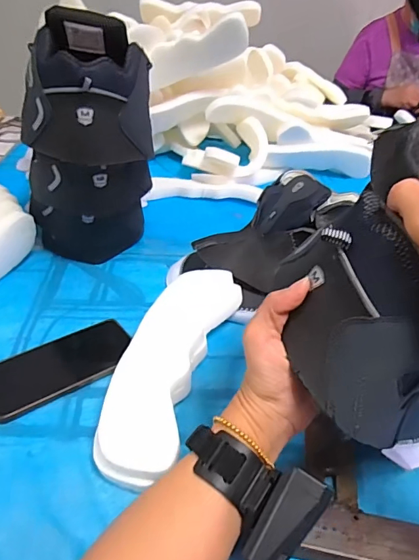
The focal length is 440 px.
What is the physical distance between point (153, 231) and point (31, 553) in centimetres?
51.7

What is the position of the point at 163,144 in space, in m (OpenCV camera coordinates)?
(-0.104, -0.307, 0.997)

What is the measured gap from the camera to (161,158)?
3.342 ft

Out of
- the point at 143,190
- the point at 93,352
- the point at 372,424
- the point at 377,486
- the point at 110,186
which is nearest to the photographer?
the point at 372,424

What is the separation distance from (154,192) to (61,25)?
1.142ft

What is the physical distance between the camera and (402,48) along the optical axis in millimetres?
1481

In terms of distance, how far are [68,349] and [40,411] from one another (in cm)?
31.2

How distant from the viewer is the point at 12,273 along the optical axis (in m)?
0.621

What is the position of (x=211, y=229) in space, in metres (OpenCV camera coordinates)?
(0.003, -0.088, 0.762)

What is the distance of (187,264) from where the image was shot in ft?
2.145

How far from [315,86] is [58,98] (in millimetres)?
725

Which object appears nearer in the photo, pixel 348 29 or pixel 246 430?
pixel 246 430

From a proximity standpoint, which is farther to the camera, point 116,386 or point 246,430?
point 116,386

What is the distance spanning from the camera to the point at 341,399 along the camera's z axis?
11.57 inches

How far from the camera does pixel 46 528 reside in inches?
13.65

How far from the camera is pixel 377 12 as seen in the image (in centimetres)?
210.3

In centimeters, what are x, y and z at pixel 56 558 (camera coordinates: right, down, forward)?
(-11.5, 20.8, 32.9)

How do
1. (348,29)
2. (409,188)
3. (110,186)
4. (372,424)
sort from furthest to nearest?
1. (348,29)
2. (110,186)
3. (372,424)
4. (409,188)

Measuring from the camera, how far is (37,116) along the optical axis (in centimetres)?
50.8

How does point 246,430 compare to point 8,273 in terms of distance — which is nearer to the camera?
point 246,430

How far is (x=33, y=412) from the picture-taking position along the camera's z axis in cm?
43.8

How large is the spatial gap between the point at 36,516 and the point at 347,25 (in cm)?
247.7
